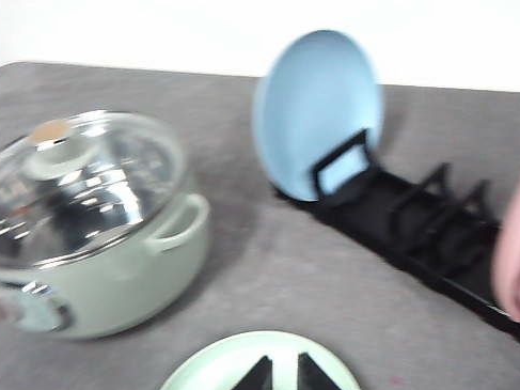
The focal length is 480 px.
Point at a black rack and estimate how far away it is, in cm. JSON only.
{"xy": [437, 235], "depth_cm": 50.8}
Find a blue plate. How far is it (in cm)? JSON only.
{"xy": [318, 96], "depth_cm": 60.9}
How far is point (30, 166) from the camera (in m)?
0.472
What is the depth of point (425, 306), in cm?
52.0
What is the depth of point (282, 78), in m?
0.560
